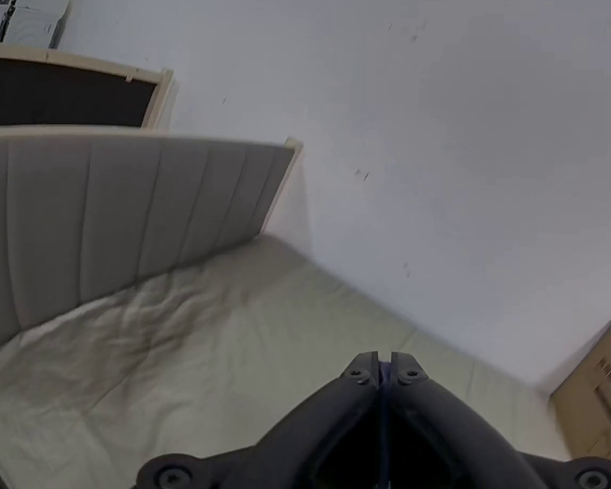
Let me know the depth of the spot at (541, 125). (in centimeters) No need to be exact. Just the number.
77
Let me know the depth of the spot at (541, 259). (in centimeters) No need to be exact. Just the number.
87
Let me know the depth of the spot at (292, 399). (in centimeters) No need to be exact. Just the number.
61
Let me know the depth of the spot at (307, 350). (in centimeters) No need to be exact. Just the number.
77
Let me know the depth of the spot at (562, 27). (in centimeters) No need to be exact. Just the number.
62
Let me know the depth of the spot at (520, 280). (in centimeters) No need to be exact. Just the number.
92
